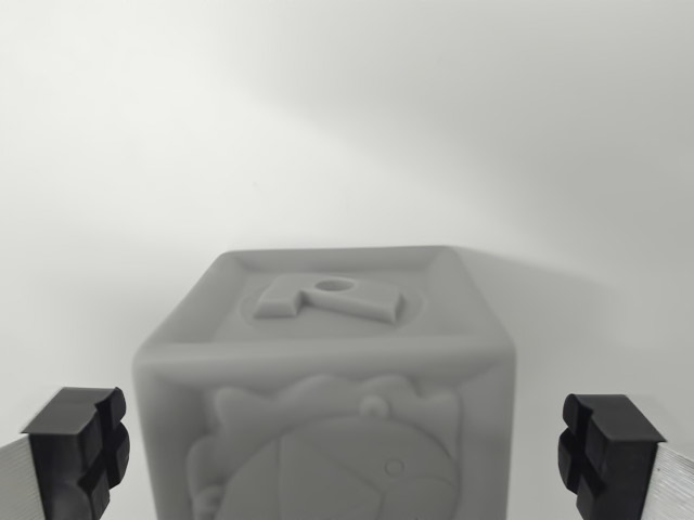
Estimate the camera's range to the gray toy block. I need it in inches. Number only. 3.2
